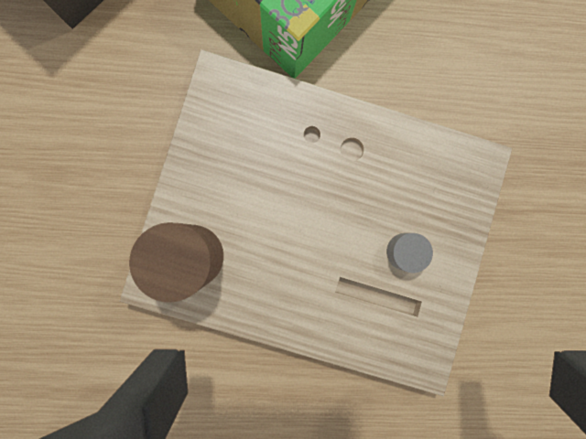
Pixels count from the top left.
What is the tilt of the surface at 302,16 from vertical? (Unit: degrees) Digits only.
90
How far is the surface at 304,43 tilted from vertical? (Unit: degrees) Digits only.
0
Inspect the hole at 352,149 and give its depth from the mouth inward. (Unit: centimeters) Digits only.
0.4
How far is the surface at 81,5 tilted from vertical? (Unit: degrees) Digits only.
0
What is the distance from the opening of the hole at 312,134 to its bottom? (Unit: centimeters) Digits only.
0.6
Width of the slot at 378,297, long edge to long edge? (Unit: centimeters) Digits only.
0.7
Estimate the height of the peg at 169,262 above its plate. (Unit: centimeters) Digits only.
3.3
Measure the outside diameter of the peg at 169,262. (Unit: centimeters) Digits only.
2.7
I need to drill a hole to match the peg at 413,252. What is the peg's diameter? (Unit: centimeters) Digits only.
1.7
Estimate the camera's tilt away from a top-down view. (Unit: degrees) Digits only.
3
